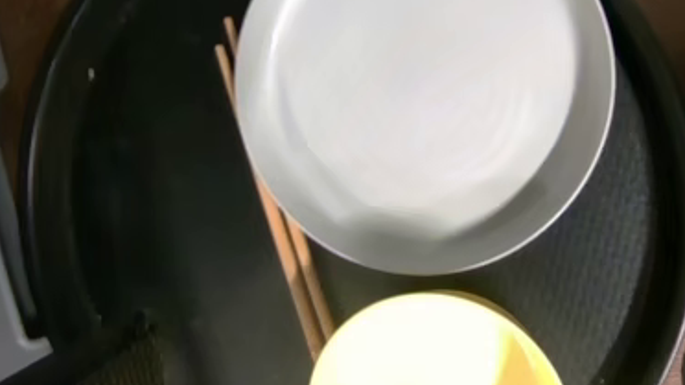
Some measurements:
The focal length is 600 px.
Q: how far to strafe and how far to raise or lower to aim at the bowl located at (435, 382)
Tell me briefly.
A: About 0.007 m to the right and 0.174 m down.
